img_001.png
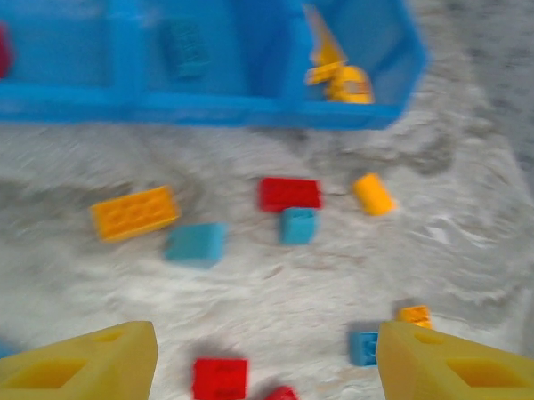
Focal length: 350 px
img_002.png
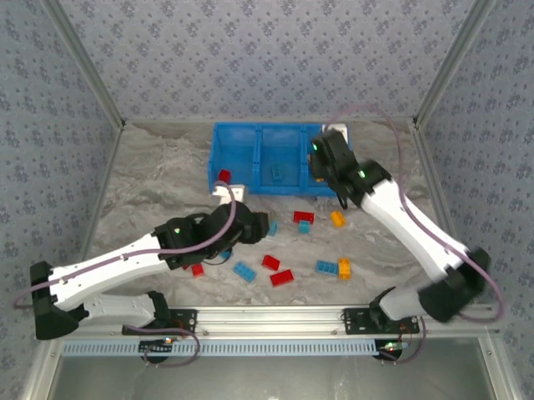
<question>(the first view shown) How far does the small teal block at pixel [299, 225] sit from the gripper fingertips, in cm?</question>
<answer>Estimated at 25.4 centimetres.</answer>
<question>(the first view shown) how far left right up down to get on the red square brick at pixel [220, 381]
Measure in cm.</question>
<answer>I'd say 3.6 centimetres left and 17.1 centimetres down.</answer>
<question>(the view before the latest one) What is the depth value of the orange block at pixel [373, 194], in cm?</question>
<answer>38.9 centimetres.</answer>
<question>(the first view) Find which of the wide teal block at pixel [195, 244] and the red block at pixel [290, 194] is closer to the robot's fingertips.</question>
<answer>Looks like the wide teal block.</answer>
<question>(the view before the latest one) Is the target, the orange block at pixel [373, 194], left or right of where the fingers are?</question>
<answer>Hmm, right.</answer>
